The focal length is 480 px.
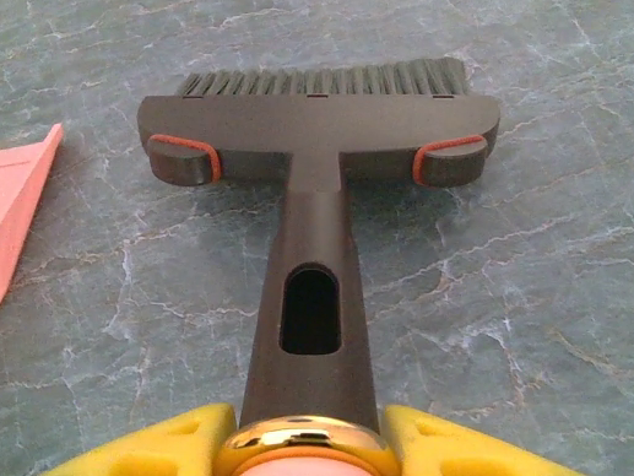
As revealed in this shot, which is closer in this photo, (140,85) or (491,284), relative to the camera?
(491,284)

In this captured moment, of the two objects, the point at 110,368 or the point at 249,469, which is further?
the point at 110,368

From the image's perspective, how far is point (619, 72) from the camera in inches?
9.41

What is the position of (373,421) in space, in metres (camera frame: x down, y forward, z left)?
(0.031, 0.081, -0.010)

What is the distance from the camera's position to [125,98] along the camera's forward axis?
0.275 m

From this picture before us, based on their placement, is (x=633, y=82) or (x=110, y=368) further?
(x=633, y=82)

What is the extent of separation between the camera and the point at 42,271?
0.214 meters

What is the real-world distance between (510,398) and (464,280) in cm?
4.7

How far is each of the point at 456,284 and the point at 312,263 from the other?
0.096 meters

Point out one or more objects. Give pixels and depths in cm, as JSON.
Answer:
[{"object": "brush", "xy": [320, 114], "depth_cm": 18.6}]

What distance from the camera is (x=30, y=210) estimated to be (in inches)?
8.69

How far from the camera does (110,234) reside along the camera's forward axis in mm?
221

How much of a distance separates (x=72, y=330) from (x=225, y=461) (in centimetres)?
15.0

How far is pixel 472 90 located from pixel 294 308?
186 mm

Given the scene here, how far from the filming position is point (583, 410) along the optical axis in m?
0.156

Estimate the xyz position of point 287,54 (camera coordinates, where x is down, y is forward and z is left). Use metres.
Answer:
(-0.106, 0.279, 0.017)

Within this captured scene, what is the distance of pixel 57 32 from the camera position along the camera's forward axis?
32.5cm

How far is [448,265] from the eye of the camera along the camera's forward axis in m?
0.192
